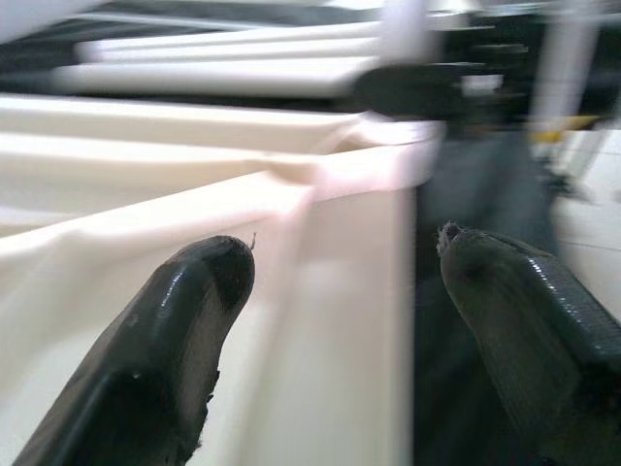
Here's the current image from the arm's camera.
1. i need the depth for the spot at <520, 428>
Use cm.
about 7.0 cm
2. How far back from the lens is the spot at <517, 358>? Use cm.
about 6.9 cm
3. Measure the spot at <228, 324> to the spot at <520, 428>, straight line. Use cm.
about 6.1 cm
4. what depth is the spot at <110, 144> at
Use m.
about 0.268 m
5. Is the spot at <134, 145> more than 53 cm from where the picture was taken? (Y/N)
N
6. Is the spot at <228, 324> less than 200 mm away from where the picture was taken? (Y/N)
Y
